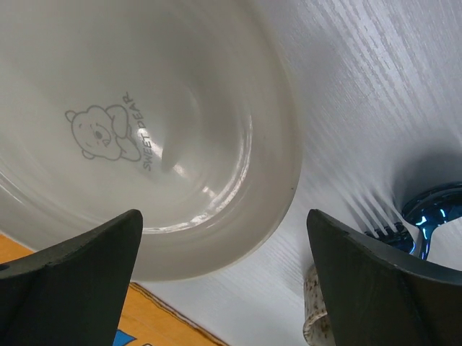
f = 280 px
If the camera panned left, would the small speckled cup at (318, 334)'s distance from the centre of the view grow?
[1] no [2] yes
2
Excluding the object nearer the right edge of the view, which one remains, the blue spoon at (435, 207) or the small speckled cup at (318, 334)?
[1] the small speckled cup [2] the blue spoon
1
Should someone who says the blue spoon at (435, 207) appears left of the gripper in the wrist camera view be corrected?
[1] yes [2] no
1
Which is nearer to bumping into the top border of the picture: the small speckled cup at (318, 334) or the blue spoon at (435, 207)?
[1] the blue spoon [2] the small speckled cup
1
